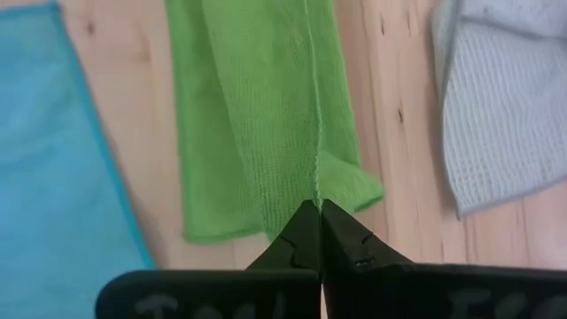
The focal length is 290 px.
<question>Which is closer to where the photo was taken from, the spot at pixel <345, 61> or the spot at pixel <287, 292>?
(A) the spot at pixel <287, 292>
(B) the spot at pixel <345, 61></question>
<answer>(A) the spot at pixel <287, 292></answer>
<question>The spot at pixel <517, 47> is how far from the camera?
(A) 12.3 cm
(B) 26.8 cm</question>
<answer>(B) 26.8 cm</answer>
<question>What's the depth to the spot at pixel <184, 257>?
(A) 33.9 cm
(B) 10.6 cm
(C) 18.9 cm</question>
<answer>(C) 18.9 cm</answer>
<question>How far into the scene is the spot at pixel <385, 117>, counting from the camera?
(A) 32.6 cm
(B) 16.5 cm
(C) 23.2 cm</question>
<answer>(C) 23.2 cm</answer>
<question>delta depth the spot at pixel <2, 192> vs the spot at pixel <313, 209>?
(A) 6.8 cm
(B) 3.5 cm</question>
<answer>(A) 6.8 cm</answer>
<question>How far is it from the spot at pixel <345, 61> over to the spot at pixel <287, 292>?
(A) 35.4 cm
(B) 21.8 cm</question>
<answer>(B) 21.8 cm</answer>
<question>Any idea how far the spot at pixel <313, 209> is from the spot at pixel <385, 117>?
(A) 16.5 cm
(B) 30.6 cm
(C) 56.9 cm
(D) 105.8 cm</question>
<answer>(A) 16.5 cm</answer>
